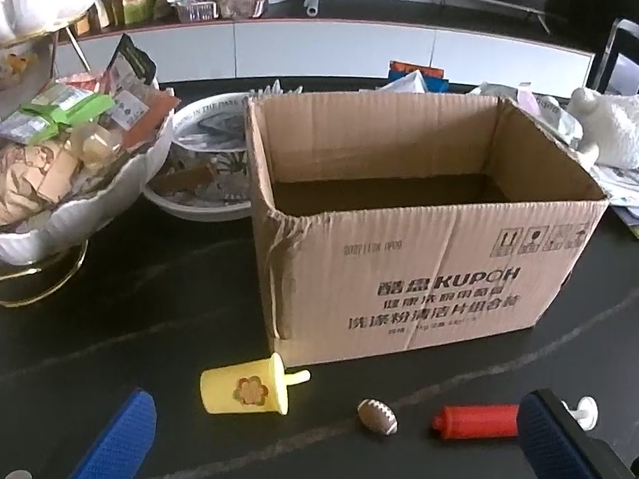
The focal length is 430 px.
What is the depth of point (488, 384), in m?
0.322
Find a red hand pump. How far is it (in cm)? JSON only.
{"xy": [473, 421], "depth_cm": 27.8}
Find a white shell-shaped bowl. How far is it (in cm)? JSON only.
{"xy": [52, 220], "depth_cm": 26.1}
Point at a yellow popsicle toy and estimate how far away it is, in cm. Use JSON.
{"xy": [248, 393], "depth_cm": 27.4}
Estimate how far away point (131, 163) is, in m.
0.296
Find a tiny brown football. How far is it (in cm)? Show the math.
Pixel: (376, 417)
Endpoints: (356, 407), (397, 428)
Size in the image = √((397 − 356)² + (428 − 407)²) = 46 px
True size ≈ 3.2 cm
Distance from the camera = focal length × true size / size in the image = 430 × 3.2 / 46 = 29.9 cm
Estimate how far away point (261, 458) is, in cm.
27.3
